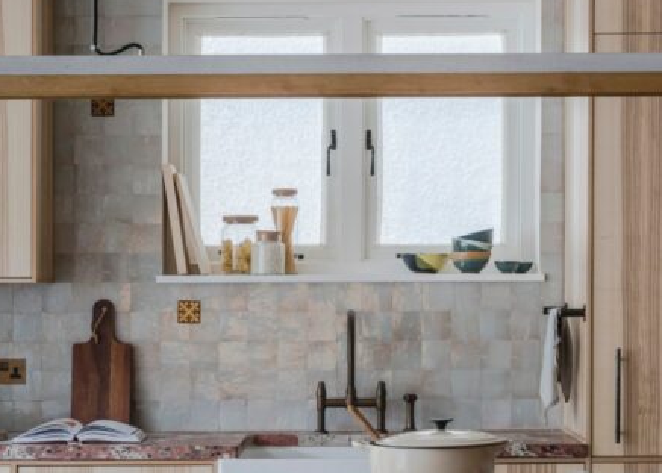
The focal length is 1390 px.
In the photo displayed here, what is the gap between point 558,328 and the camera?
461 cm

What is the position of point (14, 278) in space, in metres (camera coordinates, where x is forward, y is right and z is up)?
(4.74, -1.07, -0.14)

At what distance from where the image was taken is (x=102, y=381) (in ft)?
16.3

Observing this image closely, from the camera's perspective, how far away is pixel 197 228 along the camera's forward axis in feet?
16.8

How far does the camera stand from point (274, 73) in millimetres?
2691

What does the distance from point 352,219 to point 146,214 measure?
747 mm

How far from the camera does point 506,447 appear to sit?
173 inches

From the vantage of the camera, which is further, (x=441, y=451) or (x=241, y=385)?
(x=241, y=385)

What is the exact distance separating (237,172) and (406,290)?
775mm

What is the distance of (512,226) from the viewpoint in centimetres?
513

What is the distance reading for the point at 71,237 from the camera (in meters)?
5.05

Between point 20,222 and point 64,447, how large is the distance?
31.0 inches

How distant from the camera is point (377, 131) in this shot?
5137 mm

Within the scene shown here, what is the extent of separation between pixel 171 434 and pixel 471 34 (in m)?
1.82

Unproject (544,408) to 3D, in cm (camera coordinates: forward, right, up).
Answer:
(488, 76, -61)

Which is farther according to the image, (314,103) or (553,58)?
(314,103)

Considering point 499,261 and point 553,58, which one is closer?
point 553,58

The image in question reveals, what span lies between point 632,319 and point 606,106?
0.68m

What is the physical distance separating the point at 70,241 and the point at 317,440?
116cm

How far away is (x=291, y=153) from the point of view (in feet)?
16.9

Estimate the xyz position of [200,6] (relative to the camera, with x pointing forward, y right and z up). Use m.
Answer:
(5.14, -0.47, 0.83)
